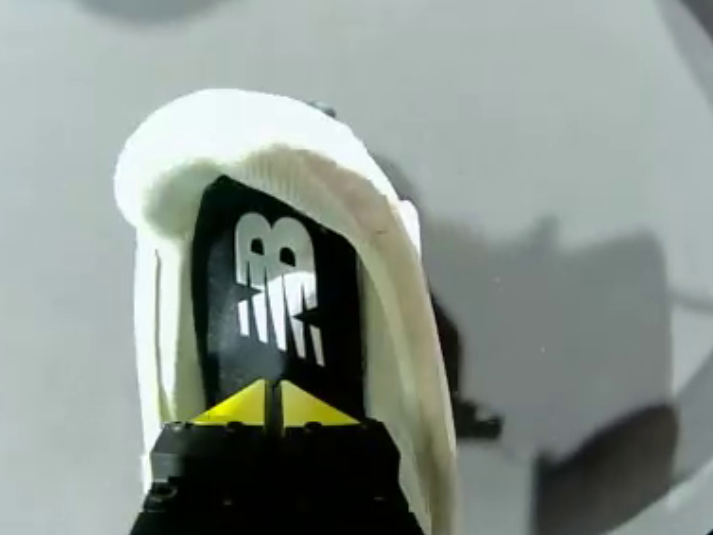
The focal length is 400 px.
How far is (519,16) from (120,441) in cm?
32.0

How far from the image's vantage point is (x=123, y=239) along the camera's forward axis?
17.4 centimetres

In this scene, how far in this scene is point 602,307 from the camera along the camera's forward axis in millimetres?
177

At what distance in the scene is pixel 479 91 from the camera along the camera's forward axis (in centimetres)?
17.9

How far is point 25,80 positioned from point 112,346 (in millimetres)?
189

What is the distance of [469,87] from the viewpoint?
0.18 metres

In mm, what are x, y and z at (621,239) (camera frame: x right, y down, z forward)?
(142, -12, 178)

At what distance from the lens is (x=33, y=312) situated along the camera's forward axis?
17.1 cm

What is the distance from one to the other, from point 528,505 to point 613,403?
7.0 centimetres

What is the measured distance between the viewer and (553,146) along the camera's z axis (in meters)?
0.18

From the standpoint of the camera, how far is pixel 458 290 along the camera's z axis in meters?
0.18

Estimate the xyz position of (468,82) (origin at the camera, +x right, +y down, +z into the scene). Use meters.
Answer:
(0.058, -0.090, 0.179)

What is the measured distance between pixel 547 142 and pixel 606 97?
57mm

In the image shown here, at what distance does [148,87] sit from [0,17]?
0.20 m

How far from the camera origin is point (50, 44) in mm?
175

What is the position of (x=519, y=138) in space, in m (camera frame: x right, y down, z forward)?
(0.082, -0.061, 0.178)

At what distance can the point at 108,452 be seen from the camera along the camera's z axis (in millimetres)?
171

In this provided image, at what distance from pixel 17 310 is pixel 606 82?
1.207 feet
